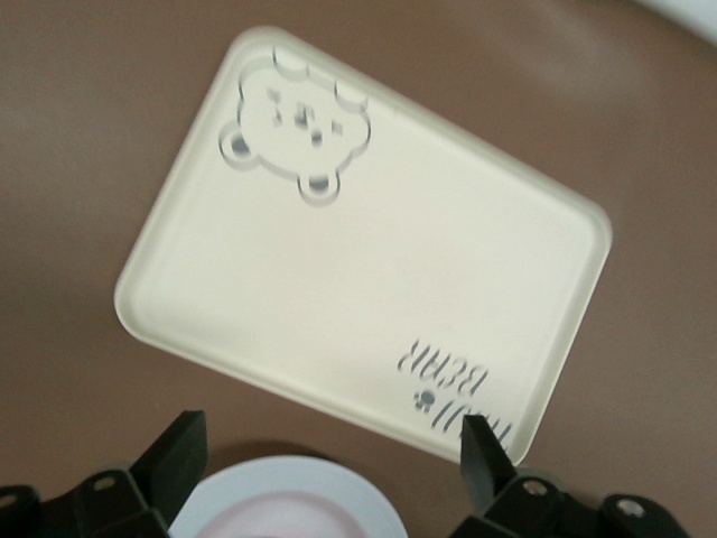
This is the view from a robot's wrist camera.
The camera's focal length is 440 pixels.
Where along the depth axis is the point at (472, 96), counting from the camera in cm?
approximately 39.2 centimeters
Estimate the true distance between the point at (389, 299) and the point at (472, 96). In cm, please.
approximately 19.9 centimeters
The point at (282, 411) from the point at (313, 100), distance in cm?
approximately 26.2 centimeters
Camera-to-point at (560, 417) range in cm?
approximately 41.5 centimeters
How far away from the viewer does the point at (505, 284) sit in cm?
approximately 39.9 centimeters
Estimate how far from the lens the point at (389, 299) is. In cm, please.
approximately 37.7 centimeters
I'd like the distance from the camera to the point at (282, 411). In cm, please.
approximately 36.3 centimeters
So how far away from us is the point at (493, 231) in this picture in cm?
approximately 39.6 centimeters
